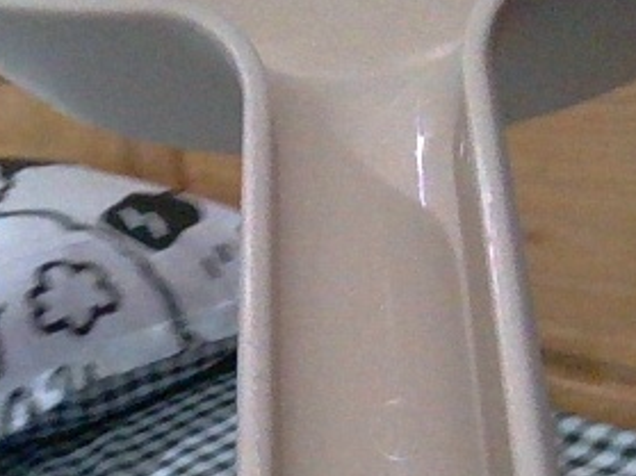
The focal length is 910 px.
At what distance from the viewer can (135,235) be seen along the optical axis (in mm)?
797

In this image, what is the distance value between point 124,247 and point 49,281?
0.264 feet

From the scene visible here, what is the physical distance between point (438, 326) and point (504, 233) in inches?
0.59

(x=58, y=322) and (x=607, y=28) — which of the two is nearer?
(x=607, y=28)

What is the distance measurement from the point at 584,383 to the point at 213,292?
323 millimetres

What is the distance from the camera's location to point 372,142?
0.401ft

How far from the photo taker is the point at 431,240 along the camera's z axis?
0.11 m

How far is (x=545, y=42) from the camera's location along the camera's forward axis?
12.7 centimetres

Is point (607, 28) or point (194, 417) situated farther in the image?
point (194, 417)

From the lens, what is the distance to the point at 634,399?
657 millimetres

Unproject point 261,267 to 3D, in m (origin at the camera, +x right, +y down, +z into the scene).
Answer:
(-0.006, 0.003, 0.102)

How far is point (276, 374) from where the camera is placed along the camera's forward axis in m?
0.10

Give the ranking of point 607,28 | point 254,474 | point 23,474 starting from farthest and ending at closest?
point 23,474 > point 607,28 > point 254,474

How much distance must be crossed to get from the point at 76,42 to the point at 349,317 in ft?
0.18

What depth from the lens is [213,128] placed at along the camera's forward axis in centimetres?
14.0

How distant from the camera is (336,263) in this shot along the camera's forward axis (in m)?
0.11

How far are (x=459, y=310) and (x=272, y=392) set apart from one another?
25mm

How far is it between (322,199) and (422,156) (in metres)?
0.01

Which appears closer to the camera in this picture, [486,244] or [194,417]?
[486,244]

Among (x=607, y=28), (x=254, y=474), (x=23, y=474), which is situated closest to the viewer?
(x=254, y=474)

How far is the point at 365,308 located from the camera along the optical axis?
0.351 feet

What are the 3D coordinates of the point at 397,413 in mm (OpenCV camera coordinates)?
(9, 19, 99)

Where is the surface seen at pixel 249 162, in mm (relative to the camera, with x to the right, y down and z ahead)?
(-8, -9, 107)
